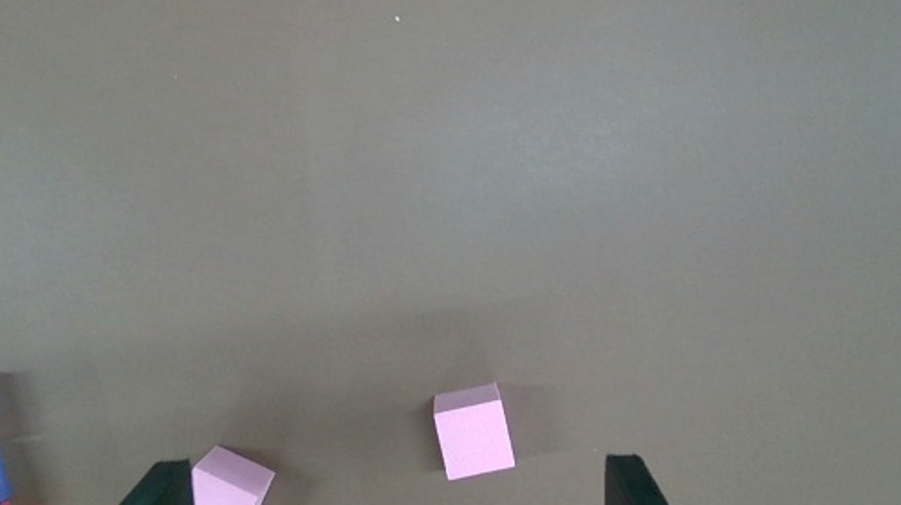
Input: Determine the physical width of the purple block at (x=468, y=415).
Output: 5.8 centimetres.
Input: What's the z-distance of the purple block at (x=468, y=415) from the camera?
Output: 60.5 centimetres.
